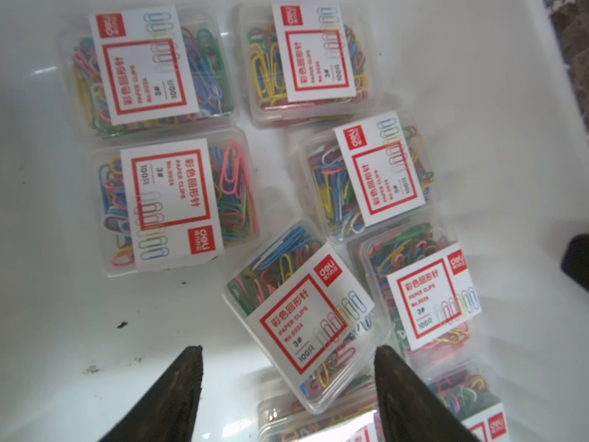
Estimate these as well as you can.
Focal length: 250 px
The camera sees the tilted clip box @ 303,318 at a depth of 4.1 in.
Given the spot at 81,388 and the spot at 186,382, the farther one from the lens is the spot at 81,388.
The scene depth at the spot at 401,361 is 3.3 in.
